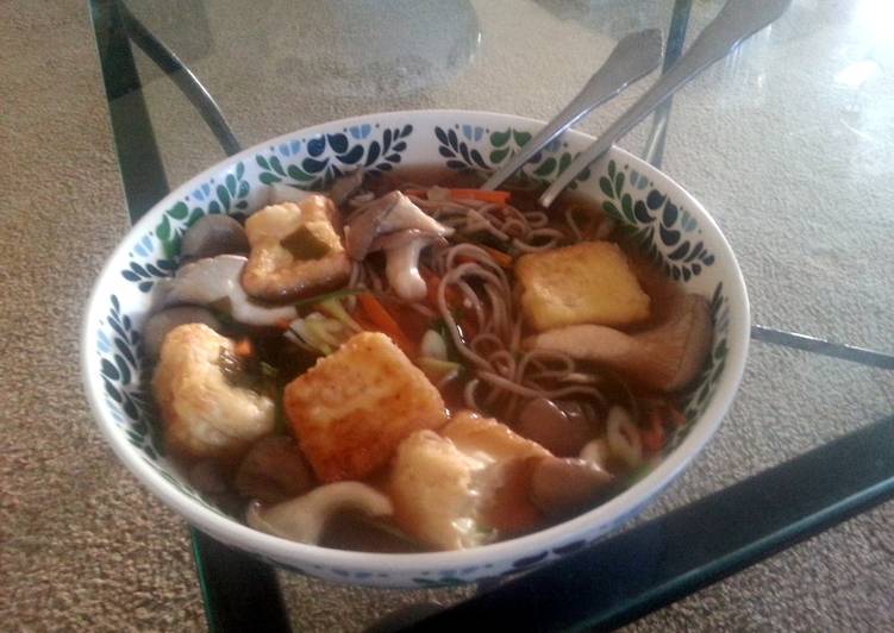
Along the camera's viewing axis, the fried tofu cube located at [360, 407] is 14 in out.
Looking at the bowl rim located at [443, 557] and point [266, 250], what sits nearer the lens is the bowl rim located at [443, 557].
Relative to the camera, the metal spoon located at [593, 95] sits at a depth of 17 in.
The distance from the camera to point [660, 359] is 14 in.
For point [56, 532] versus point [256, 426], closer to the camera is point [256, 426].
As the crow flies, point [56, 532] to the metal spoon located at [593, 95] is 11 in.
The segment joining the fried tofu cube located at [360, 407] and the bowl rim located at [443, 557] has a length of 3 in.
